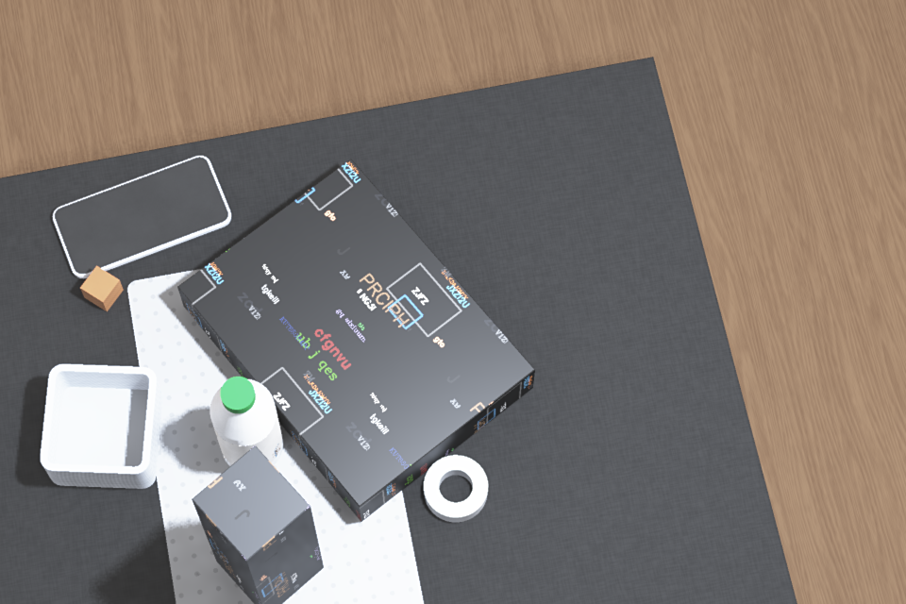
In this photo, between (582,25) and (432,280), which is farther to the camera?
(582,25)

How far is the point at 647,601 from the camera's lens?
204.8 cm

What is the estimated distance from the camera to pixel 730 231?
3.167 m

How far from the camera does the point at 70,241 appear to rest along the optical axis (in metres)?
2.160

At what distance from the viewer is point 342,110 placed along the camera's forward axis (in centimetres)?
323.1

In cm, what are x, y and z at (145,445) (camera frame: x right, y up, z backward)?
(-27.9, -13.1, -204.3)

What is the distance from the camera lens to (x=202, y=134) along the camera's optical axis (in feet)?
10.555

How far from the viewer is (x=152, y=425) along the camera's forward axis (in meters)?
2.050

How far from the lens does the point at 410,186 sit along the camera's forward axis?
219.0 centimetres

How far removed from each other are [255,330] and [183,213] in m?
0.165

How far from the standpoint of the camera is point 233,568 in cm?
197.3

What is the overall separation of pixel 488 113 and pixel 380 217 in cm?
17.9

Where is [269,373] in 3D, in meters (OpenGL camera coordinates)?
(-0.168, -0.065, -2.063)

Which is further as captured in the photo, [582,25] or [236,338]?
[582,25]

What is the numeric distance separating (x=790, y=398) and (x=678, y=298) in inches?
38.34

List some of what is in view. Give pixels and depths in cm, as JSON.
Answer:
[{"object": "box", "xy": [260, 529], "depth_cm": 184.5}, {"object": "bin", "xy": [102, 427], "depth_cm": 209.9}]

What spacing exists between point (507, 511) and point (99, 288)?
439mm

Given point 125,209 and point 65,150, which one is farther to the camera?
point 65,150
